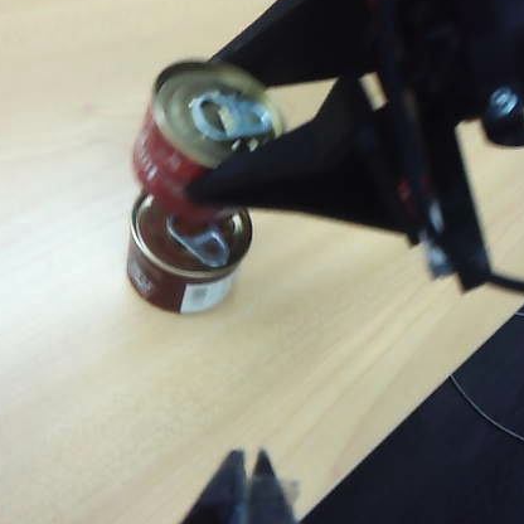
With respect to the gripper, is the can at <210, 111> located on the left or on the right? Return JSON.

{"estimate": "left"}

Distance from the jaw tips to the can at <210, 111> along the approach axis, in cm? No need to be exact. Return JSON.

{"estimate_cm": 15}

